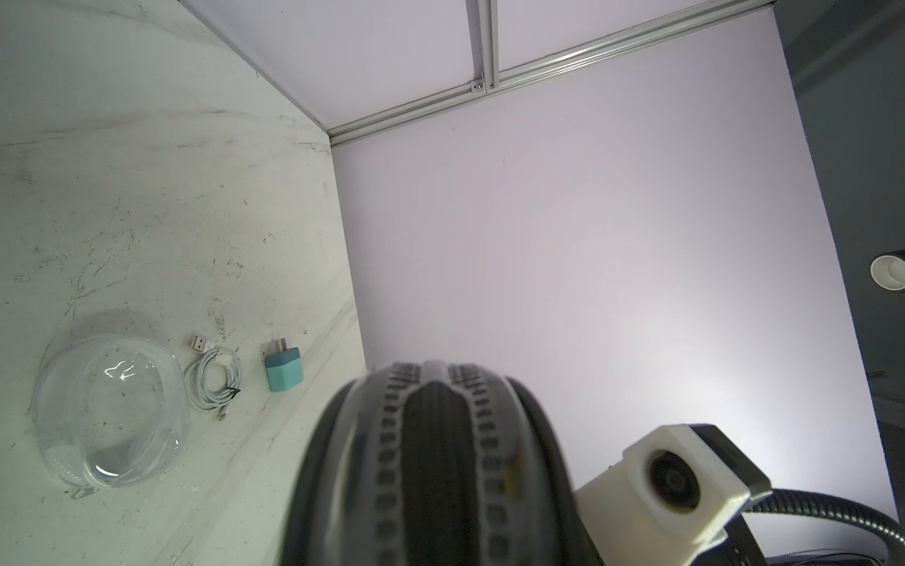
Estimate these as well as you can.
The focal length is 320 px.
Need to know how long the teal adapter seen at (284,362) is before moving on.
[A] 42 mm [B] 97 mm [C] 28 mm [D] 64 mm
D
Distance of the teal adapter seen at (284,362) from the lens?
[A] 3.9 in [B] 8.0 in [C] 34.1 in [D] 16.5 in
D
